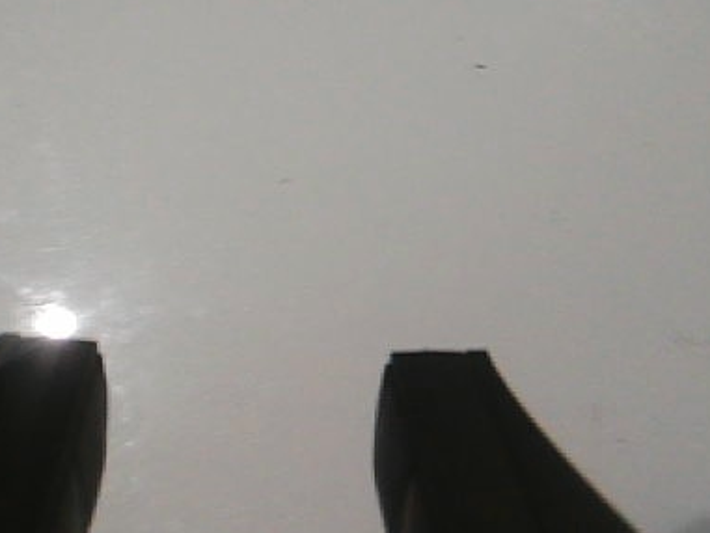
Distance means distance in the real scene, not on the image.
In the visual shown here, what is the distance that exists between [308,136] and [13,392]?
1.581 feet

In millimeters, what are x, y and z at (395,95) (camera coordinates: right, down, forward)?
(27, -112, 597)

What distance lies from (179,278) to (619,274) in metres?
0.26

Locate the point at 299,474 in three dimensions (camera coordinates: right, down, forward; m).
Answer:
(-0.029, 0.104, 0.471)

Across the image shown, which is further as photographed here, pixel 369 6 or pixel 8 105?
pixel 369 6

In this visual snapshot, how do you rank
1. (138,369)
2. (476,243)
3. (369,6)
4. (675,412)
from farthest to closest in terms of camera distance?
(369,6), (476,243), (675,412), (138,369)

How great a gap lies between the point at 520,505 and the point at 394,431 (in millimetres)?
20

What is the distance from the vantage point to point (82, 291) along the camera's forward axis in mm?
499

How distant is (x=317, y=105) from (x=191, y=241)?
129 mm

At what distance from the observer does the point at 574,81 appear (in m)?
0.62

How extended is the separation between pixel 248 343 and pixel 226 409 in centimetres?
3.9

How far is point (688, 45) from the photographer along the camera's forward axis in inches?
25.76

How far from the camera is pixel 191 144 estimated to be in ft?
1.82

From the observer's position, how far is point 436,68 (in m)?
0.61

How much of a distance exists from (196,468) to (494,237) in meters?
0.22

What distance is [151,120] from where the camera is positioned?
0.56 metres

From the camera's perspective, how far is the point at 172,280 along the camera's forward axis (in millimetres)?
511

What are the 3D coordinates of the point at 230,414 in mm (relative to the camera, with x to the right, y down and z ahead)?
(-65, 77, 480)

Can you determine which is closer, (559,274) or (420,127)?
(559,274)

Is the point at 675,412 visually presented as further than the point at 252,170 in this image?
No

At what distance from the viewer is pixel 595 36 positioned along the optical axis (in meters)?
0.65

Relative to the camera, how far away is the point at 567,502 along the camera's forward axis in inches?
3.51

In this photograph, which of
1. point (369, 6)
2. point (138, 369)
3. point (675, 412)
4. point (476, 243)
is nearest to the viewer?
point (138, 369)
